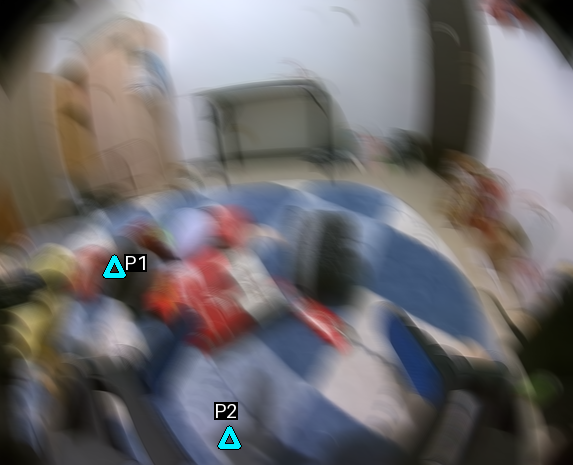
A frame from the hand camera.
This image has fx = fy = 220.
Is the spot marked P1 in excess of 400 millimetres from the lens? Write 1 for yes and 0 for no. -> 0
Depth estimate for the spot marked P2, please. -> 143 millimetres
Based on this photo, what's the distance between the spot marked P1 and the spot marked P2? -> 243 millimetres
